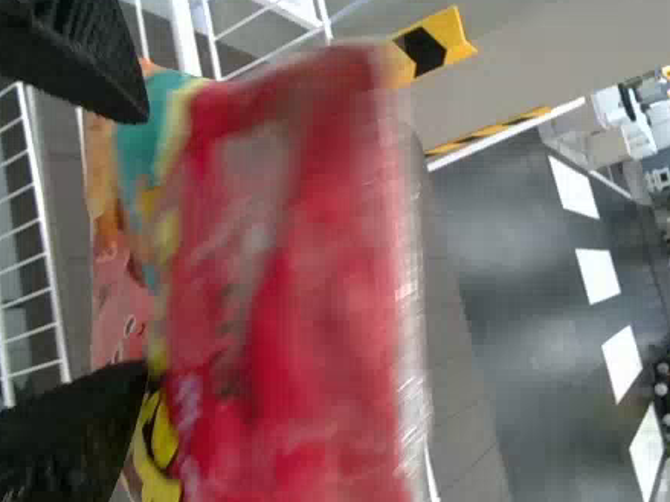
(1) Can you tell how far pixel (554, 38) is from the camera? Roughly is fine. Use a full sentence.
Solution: The z-distance from the camera to pixel (554, 38) is 142 centimeters.
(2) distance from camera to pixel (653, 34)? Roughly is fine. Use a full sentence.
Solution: From where the picture was taken, pixel (653, 34) is about 151 centimeters away.
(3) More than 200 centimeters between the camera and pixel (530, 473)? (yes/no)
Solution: yes
